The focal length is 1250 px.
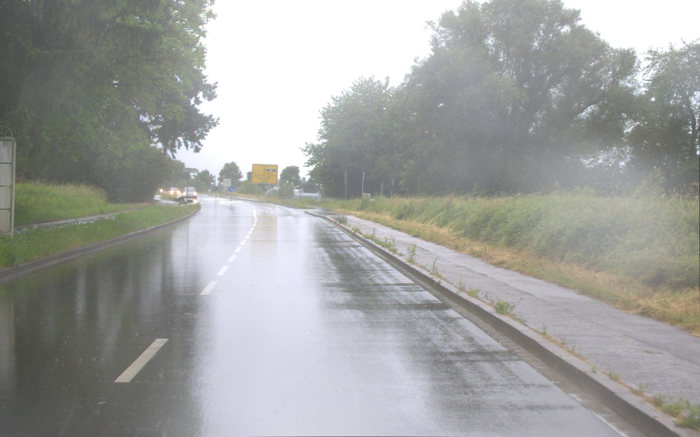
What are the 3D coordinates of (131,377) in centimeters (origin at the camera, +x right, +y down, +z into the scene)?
(-179, 135, 1035)

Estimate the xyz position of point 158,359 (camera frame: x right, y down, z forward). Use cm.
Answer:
(-174, 133, 1151)

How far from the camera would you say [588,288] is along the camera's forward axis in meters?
19.0

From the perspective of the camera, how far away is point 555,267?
23900mm

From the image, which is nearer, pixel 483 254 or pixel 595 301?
pixel 595 301

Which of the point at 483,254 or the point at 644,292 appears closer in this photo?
the point at 644,292

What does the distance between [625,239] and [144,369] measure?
13.9m

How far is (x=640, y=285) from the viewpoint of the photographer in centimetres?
1824

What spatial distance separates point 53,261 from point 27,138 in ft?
9.05

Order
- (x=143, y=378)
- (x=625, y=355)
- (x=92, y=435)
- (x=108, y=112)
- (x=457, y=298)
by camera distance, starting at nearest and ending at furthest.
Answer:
(x=92, y=435) < (x=143, y=378) < (x=625, y=355) < (x=457, y=298) < (x=108, y=112)

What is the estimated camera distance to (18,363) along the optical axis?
87.4 ft

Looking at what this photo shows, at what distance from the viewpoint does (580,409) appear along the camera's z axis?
9036 mm

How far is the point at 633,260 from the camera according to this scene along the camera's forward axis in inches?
810

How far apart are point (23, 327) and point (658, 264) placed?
14102 mm

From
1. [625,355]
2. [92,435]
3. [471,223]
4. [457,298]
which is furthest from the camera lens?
[471,223]

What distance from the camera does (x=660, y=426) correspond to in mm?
7818

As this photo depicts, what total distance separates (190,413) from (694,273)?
10.6 m

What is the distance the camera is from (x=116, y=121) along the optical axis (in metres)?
46.6

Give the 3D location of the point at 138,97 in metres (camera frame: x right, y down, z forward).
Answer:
(-7.52, -4.16, 44.90)

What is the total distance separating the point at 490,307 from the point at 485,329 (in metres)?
1.55

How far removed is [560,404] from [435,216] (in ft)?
135

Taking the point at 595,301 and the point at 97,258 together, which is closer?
the point at 595,301

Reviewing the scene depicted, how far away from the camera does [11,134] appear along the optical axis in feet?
87.1
